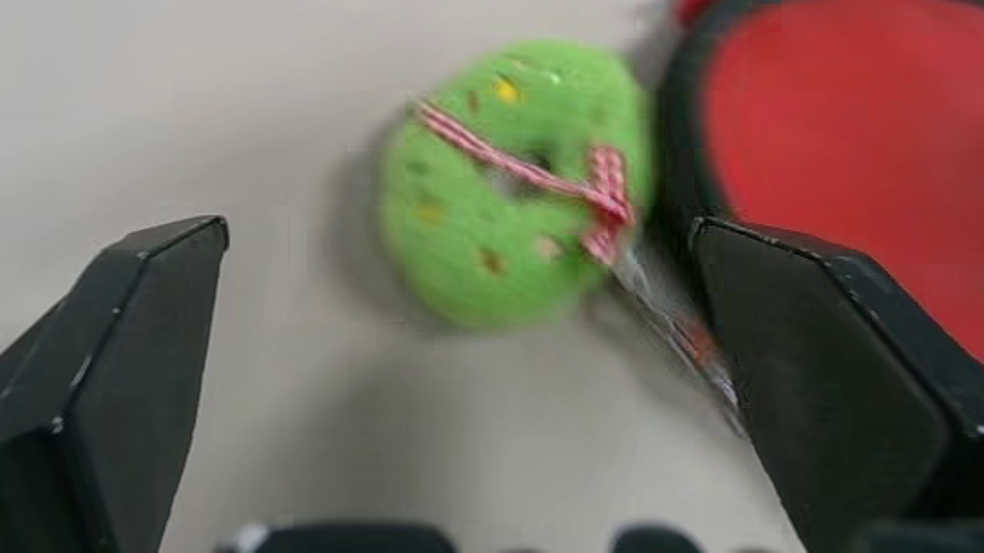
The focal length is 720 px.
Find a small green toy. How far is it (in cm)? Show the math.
Position in the image: (552, 114)
Edges: (453, 80), (591, 286)
Apparent size = √((591 - 453)² + (286 - 80)²) = 248 px
True size ≈ 5.7 cm
Depth = focal length × true size / apparent size = 720 × 5.7 / 248 = 16.5 cm
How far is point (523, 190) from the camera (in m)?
0.15
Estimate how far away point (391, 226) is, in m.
0.15
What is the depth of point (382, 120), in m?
0.18
